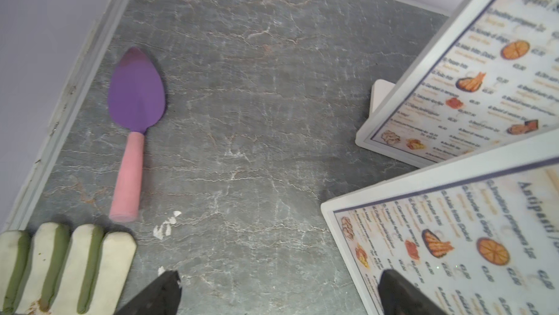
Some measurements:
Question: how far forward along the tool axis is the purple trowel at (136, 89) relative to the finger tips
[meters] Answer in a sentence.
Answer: The along-axis distance from the fingertips to the purple trowel at (136, 89) works out to 0.227 m.

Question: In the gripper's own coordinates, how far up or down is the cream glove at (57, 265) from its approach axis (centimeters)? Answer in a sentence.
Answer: The gripper's vertical error to the cream glove at (57, 265), expressed in its own frame, is 10.7 cm down.

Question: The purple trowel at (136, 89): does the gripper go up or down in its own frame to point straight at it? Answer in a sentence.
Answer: In the end effector's frame, pointing straight at the purple trowel at (136, 89) requires the gripper to move up.

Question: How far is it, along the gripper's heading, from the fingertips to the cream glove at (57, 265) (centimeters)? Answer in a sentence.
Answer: The remaining forward travel before the fingers are even with the cream glove at (57, 265) is 9.5 cm.

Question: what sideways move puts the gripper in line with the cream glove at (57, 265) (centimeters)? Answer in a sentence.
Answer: Seen from the wrist camera, the cream glove at (57, 265) is offset from the fingertips by 24.1 cm left.

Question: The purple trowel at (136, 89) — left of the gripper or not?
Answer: Yes.

